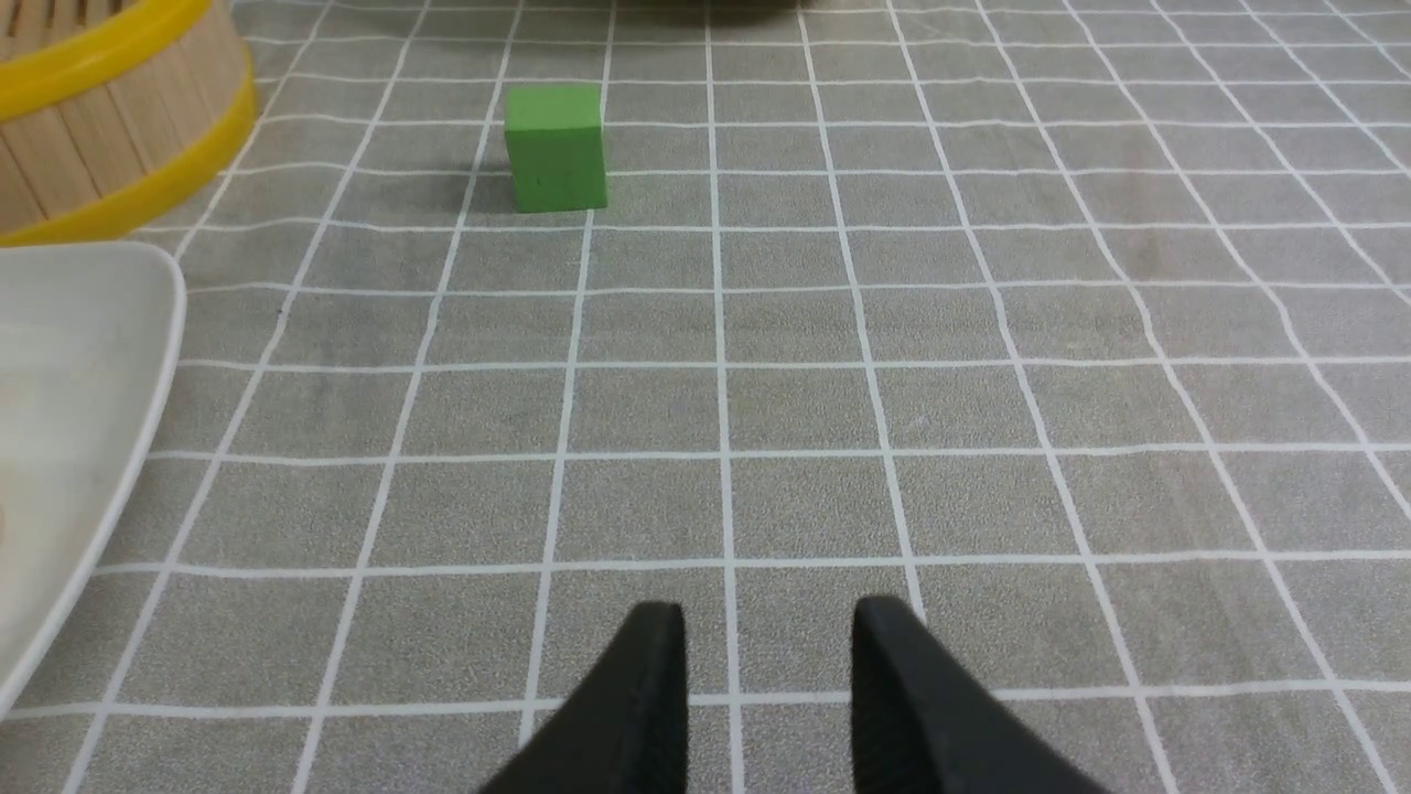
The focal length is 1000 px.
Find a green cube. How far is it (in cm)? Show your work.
Location: (556, 147)
Edge pixels: (549, 85), (559, 210)
Size in pixels = √((559 − 549)² + (210 − 85)²) = 125 px
Real size ≈ 4.8 cm
Depth = focal length × real size / size in pixels = 1000 × 4.8 / 125 = 38.4 cm
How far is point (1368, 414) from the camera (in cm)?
31.1
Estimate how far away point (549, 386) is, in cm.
31.4
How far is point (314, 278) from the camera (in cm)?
35.2
